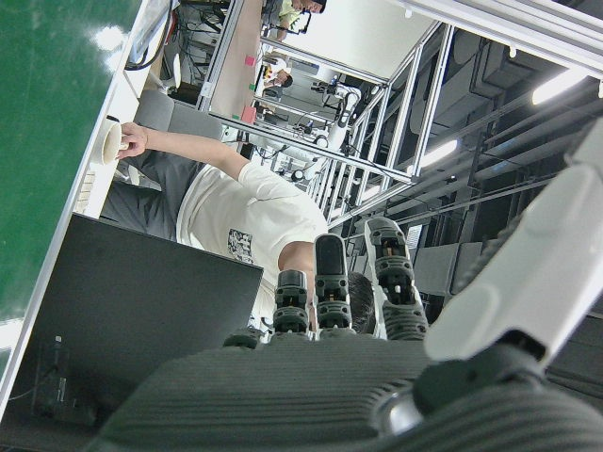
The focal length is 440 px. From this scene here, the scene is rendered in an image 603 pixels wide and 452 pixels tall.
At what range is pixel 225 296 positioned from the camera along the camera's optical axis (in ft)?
1.90

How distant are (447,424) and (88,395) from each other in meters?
0.66

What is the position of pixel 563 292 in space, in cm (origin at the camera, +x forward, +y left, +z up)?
(7.7, -4.6, -1.1)

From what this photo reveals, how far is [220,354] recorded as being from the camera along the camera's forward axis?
0.333 ft

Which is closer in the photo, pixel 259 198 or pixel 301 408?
pixel 301 408

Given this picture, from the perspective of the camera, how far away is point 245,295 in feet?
1.91

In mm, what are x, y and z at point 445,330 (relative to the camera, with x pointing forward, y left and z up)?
(87, -28, -20)

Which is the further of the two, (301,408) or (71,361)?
(71,361)

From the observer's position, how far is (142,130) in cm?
109.6

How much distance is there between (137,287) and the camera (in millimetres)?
572

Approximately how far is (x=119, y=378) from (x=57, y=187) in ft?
1.53

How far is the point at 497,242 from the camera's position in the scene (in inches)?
3.63

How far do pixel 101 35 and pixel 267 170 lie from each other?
3.658 feet

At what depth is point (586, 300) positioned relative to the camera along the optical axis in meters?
0.08

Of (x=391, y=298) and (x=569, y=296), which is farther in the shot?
(x=391, y=298)

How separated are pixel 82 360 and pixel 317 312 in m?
0.50

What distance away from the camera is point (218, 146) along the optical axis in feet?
4.11

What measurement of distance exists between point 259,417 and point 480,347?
0.04 metres

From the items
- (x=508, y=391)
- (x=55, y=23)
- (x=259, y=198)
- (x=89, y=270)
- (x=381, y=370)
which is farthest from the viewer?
(x=259, y=198)

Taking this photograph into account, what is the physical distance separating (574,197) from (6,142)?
0.19 meters

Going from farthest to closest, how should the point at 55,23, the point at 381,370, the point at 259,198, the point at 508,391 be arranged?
the point at 259,198
the point at 55,23
the point at 381,370
the point at 508,391

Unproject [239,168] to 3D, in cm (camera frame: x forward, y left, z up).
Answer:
(129.0, 18.6, 18.0)

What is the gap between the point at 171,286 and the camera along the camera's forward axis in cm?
57.3
